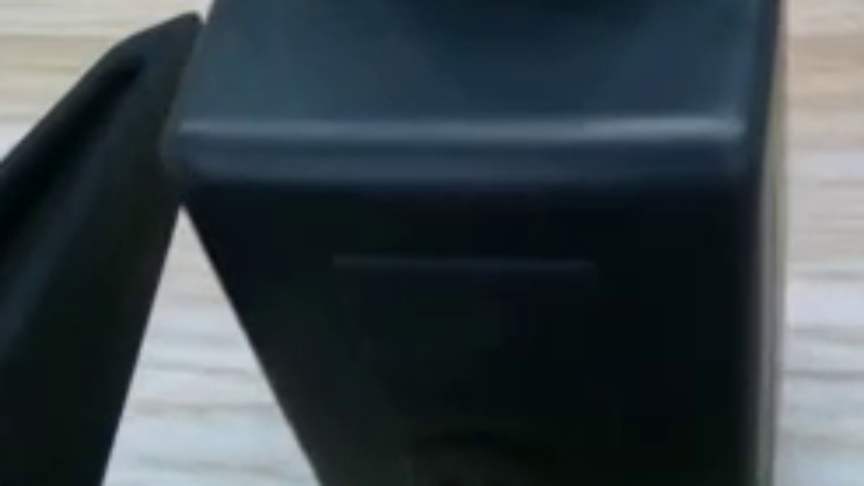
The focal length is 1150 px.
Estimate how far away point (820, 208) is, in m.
0.189
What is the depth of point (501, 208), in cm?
6.2
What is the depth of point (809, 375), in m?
0.167
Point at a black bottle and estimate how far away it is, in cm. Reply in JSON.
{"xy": [470, 148], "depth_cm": 6.1}
